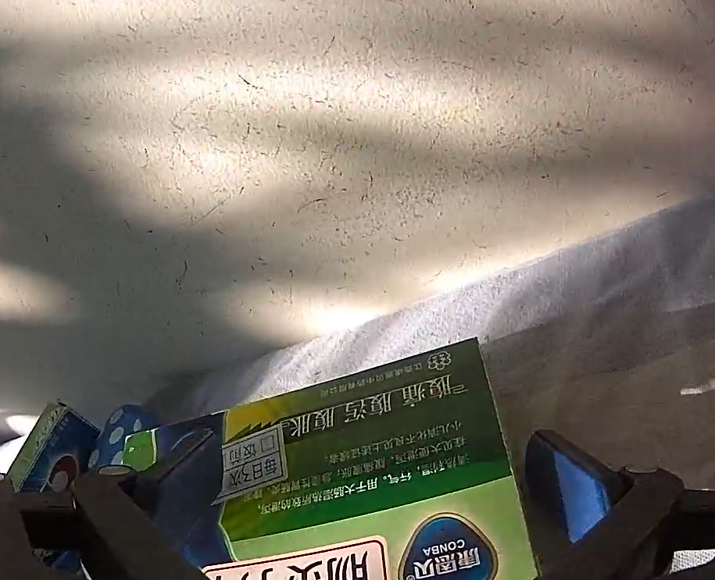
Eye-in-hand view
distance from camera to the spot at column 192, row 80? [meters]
0.174m.

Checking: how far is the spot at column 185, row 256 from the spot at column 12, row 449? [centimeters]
25.8cm.

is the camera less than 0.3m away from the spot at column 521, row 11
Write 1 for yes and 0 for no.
1

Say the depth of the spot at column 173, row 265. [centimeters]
23.5cm.

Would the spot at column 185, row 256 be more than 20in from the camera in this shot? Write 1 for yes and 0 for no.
0

